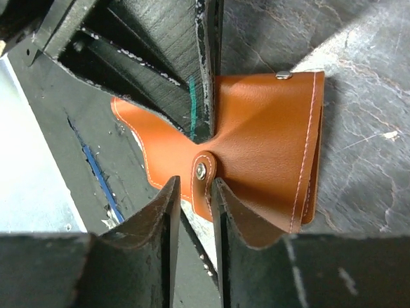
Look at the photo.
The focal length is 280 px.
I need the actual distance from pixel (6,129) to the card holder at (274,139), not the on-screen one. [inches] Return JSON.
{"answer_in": 13.4}
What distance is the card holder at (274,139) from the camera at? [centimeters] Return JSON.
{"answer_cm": 12.4}
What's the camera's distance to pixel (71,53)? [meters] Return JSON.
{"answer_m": 0.104}
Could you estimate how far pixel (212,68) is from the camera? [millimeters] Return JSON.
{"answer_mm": 112}
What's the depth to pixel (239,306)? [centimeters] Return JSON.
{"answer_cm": 6.0}
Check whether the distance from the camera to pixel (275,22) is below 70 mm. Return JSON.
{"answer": false}
